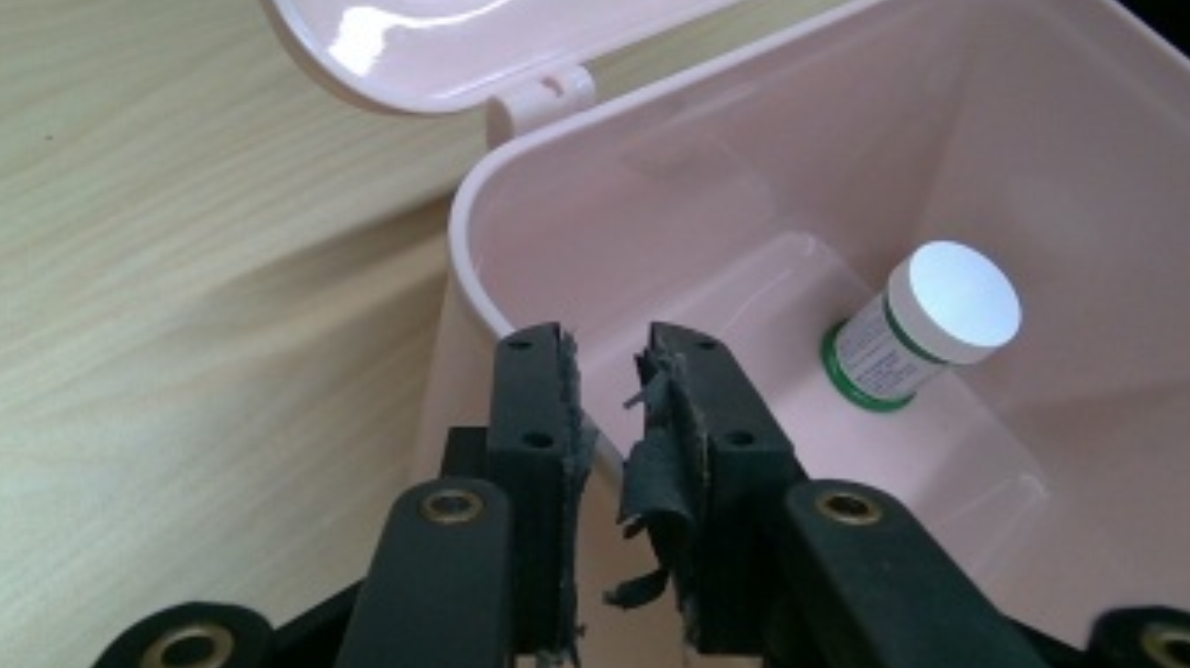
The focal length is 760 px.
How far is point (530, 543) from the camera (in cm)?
7.9
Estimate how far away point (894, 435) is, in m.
0.28
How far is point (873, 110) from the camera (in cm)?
24.7
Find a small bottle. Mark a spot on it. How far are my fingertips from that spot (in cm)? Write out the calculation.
Where the fingertips would meet: pixel (606, 403), depth ≈ 11.4 cm
Small bottle: pixel (943, 320), depth ≈ 23.2 cm
Ahead = object depth − fingertip depth = 23.2 − 11.4 = 11.8 cm
Right of the fingertips ≈ 11.3 cm
Down from the fingertips ≈ -1.8 cm
Total distance = √(ahead² + right² + down²) = √(11.8² + 11.3² + (-1.8)²) = 16.4 cm
